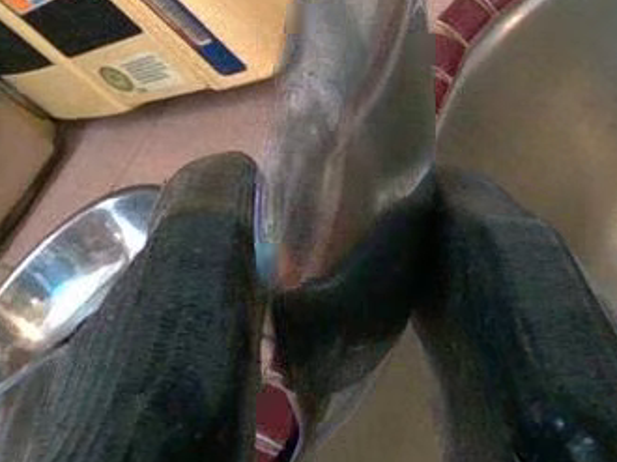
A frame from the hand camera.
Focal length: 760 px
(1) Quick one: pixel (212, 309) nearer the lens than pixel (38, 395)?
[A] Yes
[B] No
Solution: A
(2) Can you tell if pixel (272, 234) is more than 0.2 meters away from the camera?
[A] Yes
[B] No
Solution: B
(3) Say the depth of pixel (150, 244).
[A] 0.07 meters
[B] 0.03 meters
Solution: A
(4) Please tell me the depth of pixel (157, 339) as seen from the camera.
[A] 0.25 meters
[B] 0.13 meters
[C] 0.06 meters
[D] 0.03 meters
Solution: C
